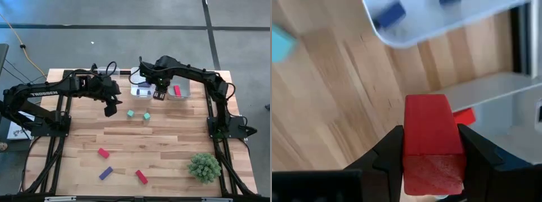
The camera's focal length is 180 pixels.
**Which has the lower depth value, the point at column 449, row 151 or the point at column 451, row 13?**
That would be the point at column 449, row 151.

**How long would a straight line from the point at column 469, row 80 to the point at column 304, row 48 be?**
~234 mm

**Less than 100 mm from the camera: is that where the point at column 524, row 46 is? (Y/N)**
N

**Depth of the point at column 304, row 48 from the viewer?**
225 mm, roughly.

